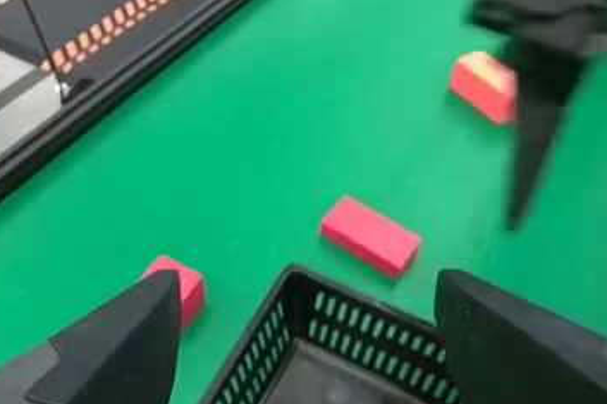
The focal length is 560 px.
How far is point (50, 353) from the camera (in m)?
0.07
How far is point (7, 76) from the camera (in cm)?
205.6
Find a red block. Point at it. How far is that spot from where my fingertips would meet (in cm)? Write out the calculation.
Where the fingertips would meet: at (308, 298), depth ≈ 11.0 cm
Red block: at (358, 229), depth ≈ 37.8 cm
Forward = object depth - fingertip depth = 37.8 - 11.0 = 26.8 cm
Right of the fingertips ≈ 5.9 cm
Down from the fingertips ≈ 0.0 cm
Total distance = √(forward² + right² + down²) = √(26.8² + 5.9² + 0.0²) = 27.4 cm
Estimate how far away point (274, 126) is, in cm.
47.4
